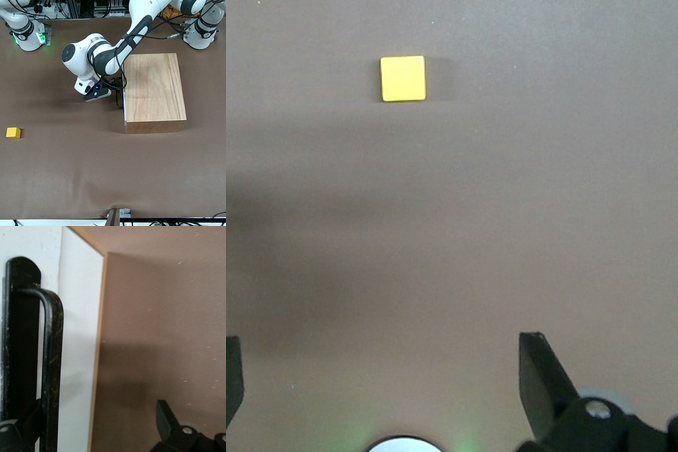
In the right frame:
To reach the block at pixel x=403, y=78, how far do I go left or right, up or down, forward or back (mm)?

5 right; 121 up; 408 forward

